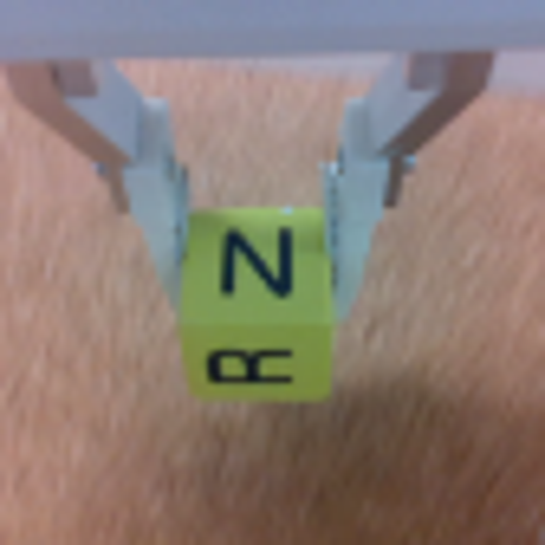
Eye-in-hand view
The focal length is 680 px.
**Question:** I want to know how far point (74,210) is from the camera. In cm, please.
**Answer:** Roughly 27.0 centimeters from the viewpoint.

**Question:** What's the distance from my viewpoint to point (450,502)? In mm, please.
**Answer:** Looks like 187 millimeters.

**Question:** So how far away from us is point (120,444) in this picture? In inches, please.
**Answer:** That's 7.9 inches.

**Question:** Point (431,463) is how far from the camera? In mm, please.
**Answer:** I'd say 195 millimeters.

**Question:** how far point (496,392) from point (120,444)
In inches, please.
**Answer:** About 4.5 inches, straight-line.

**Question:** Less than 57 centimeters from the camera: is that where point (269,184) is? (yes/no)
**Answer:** Yes

